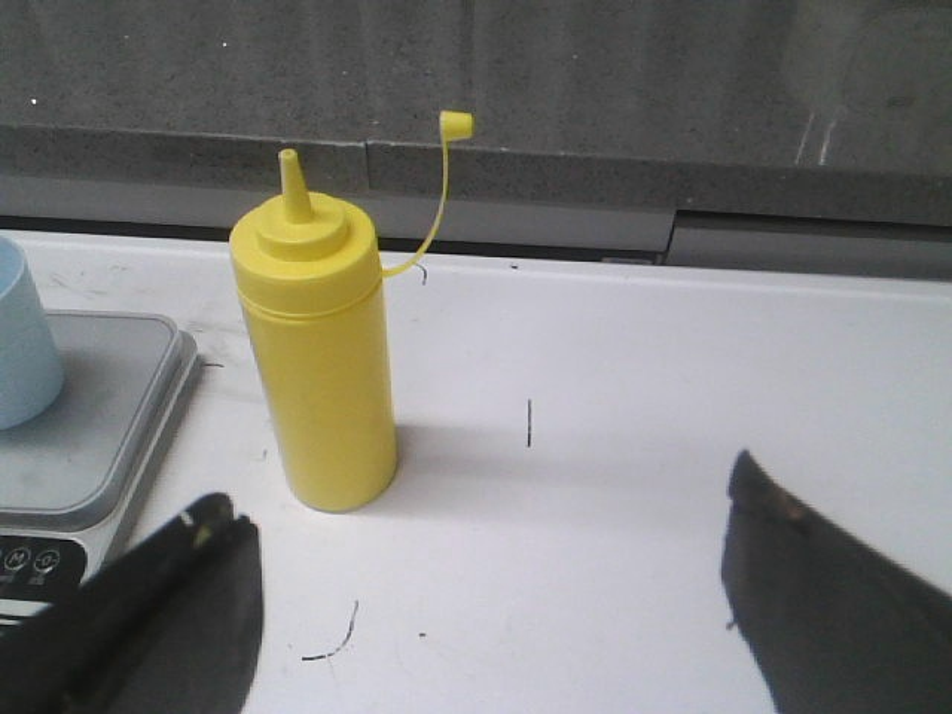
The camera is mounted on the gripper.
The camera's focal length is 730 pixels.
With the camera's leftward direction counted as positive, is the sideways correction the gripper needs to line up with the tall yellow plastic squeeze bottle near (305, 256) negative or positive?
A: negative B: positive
B
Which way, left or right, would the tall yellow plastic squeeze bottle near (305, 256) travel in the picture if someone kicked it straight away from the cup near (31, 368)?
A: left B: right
B
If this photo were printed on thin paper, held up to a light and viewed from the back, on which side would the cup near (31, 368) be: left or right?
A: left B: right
B
